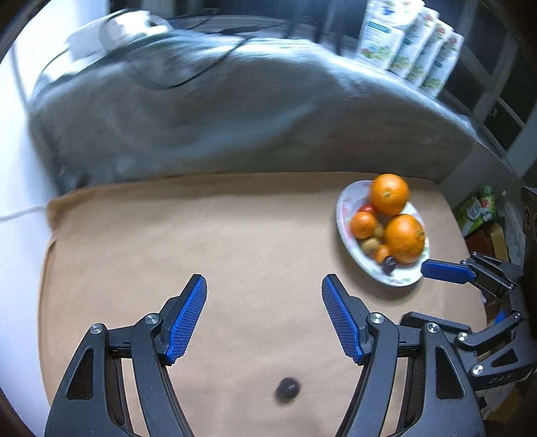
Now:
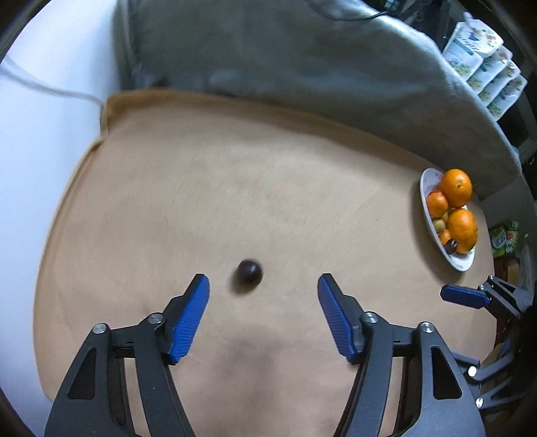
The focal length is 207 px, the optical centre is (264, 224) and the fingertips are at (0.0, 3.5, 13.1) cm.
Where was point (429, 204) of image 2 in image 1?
[352, 227]
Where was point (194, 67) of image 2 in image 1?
[101, 162]
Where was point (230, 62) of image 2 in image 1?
[124, 150]
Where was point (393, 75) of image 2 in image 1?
[272, 106]
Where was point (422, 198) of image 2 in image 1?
[338, 225]
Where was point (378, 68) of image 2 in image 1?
[252, 107]
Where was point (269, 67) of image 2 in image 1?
[150, 149]
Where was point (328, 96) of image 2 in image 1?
[210, 157]
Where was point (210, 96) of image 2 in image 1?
[121, 184]
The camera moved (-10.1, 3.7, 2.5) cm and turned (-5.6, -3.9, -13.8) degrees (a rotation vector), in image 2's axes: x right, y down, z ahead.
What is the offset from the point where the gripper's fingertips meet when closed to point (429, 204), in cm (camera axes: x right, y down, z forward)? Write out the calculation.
Same point in image 1: (352, 227)
Lens distortion: too large to triangulate
Depth by eye ~ 22.4 cm
Right of the camera ~ 23.5 cm
Down from the camera ~ -2.8 cm
Offset = (right, down, depth) - fingertips = (23.5, -2.8, 22.4) - (0.0, 3.5, 13.1) = (23.5, -6.3, 9.3) cm
Would the fingertips close on that exact spot? no
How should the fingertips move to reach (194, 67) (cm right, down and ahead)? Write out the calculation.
Same point in image 1: (101, 162)
Lens distortion: too large to triangulate
Depth by eye ~ 19.8 cm
Right of the camera ~ -9.1 cm
Down from the camera ~ -20.2 cm
Offset = (right, down, depth) - fingertips = (-9.1, -20.2, 19.8) - (0.0, 3.5, 13.1) = (-9.1, -23.7, 6.7) cm
Would the fingertips close on that exact spot? no
